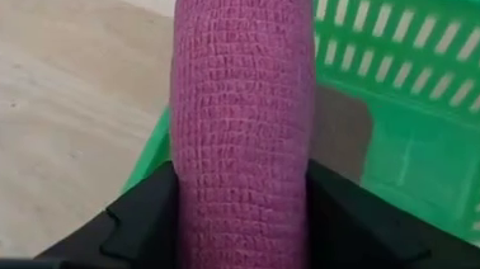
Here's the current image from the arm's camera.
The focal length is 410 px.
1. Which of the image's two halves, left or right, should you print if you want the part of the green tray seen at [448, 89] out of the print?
left
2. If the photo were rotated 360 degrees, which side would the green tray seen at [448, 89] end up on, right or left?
right
